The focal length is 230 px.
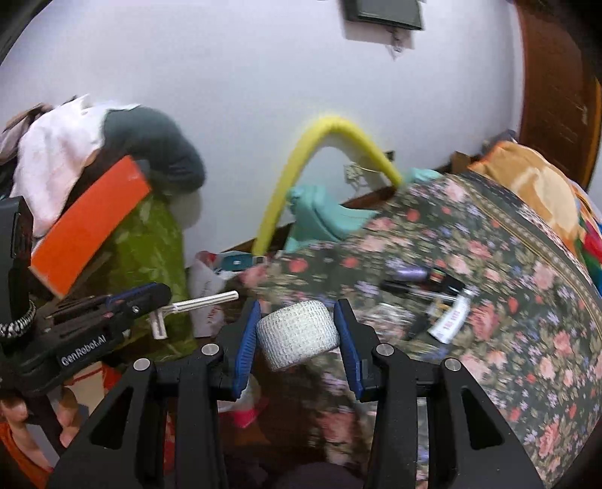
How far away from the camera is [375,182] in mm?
1166

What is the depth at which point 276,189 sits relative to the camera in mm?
951

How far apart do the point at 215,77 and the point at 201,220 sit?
1.895 ft

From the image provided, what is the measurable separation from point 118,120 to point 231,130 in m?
0.462

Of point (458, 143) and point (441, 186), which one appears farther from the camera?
point (458, 143)

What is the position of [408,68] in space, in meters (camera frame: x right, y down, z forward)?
(0.568, -0.890, 0.776)

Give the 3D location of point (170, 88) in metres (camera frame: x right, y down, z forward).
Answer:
(-0.409, -0.535, 0.554)

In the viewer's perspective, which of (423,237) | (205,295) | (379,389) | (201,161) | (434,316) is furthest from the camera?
(205,295)

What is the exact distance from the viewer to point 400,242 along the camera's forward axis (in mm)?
366

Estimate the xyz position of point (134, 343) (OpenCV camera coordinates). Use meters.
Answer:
(-0.589, 0.350, 0.659)

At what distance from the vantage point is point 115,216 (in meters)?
0.324

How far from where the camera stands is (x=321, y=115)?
2.719 ft

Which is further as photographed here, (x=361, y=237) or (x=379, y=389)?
(x=361, y=237)

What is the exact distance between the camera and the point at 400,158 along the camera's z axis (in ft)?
3.700

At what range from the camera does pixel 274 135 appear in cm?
81.6

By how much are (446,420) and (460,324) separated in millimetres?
271

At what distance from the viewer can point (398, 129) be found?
39.42 inches

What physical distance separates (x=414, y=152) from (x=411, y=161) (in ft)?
0.194

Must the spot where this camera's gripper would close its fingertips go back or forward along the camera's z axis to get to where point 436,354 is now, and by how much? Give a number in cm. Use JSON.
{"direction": "forward", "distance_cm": 9.4}

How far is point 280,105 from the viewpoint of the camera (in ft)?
2.452

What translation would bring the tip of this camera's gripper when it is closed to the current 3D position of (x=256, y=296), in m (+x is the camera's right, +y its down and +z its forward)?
(-0.058, 0.037, 0.222)

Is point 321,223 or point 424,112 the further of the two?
point 424,112

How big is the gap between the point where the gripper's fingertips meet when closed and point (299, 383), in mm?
212

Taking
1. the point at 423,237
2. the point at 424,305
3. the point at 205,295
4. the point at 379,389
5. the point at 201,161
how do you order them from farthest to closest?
the point at 205,295 > the point at 201,161 > the point at 423,237 > the point at 424,305 > the point at 379,389

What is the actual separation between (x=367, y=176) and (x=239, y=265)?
2.511 ft

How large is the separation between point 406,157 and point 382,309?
3.817 feet

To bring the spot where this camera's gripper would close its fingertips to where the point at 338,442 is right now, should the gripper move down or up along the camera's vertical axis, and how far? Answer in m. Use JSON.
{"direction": "down", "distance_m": 0.217}
